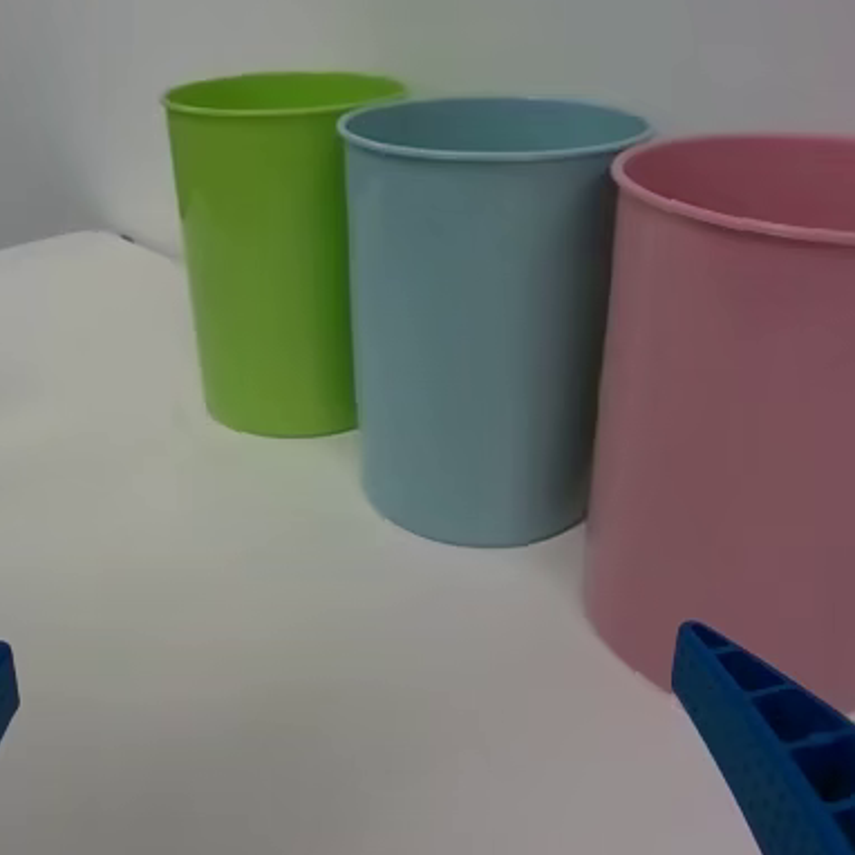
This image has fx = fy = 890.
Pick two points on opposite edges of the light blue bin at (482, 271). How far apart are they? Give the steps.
Actual size ≈ 26.8 cm
Edges: (494, 99), (494, 545)
Apparent size = 545 - 99 = 446 px
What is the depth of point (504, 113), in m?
0.534
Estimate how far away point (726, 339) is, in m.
0.322
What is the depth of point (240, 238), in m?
0.550
